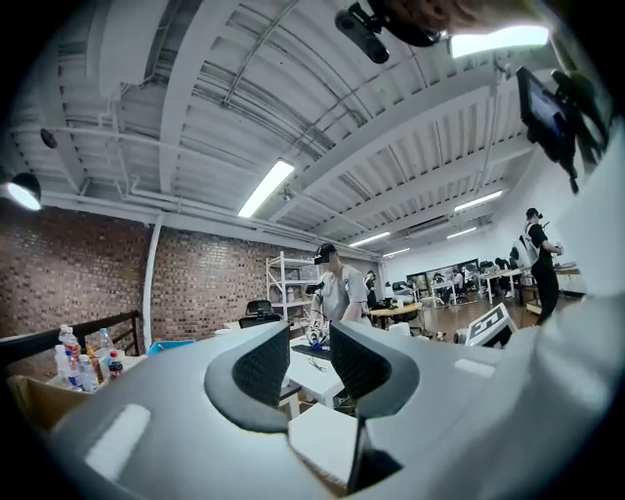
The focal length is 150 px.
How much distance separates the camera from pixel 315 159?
192.2 cm

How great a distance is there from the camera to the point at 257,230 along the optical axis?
3165 millimetres

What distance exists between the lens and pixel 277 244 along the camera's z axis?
11.434ft

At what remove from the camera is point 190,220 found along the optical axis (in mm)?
2178

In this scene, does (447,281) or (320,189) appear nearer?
(320,189)

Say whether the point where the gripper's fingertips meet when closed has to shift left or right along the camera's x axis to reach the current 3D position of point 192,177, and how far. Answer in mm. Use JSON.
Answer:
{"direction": "left", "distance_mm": 1856}

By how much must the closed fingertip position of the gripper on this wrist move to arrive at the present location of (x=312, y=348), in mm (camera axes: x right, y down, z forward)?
(-3, 724, 920)

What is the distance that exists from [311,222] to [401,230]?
3.337 m

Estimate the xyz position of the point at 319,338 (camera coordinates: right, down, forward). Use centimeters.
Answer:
(5.9, 69.8, 105.0)

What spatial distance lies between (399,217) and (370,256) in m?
1.994

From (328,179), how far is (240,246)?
2123 mm

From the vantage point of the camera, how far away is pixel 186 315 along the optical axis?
1.794 metres

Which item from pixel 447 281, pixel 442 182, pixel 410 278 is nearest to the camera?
pixel 442 182

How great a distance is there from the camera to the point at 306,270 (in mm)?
3824

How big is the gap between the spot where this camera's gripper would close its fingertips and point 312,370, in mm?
866

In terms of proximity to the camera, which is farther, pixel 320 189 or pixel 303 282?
pixel 303 282

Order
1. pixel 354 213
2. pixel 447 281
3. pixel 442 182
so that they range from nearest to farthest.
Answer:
pixel 442 182
pixel 354 213
pixel 447 281

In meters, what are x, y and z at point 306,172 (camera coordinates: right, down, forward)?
(-0.092, -1.160, 2.062)

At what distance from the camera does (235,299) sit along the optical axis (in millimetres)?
2478

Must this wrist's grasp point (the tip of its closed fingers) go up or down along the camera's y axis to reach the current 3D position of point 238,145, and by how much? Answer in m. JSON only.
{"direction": "up", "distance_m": 1.359}

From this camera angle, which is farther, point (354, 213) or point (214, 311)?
point (354, 213)

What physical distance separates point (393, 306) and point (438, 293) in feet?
13.780

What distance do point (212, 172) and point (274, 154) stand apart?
0.993 metres

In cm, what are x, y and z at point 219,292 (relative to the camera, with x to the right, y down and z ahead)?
(-164.2, 76.2, 229.6)

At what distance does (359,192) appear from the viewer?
9.097 ft

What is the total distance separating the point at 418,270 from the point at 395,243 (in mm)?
1559

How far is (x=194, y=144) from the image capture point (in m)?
1.294
